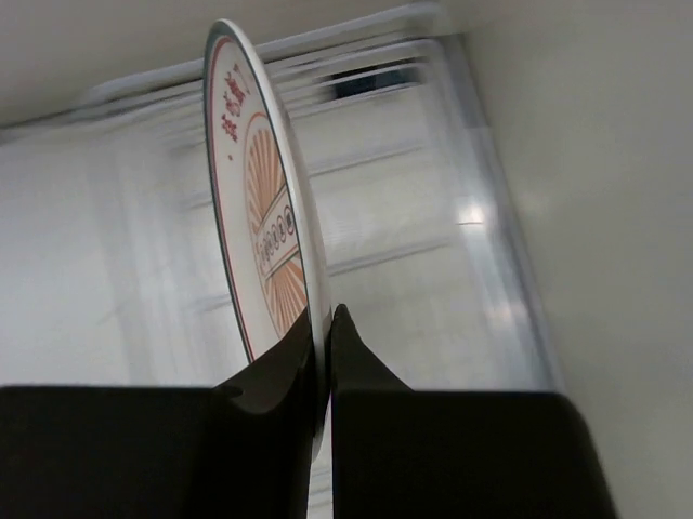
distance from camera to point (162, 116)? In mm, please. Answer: about 483 mm
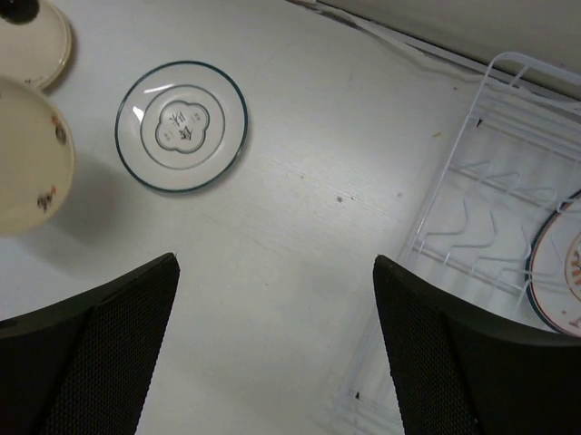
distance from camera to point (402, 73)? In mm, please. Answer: about 459 mm
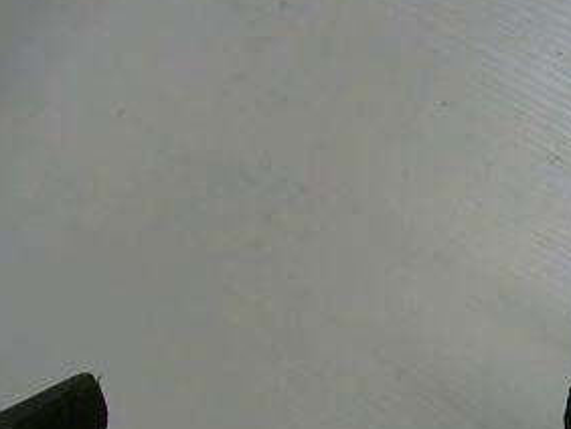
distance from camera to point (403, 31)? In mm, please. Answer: about 433 mm
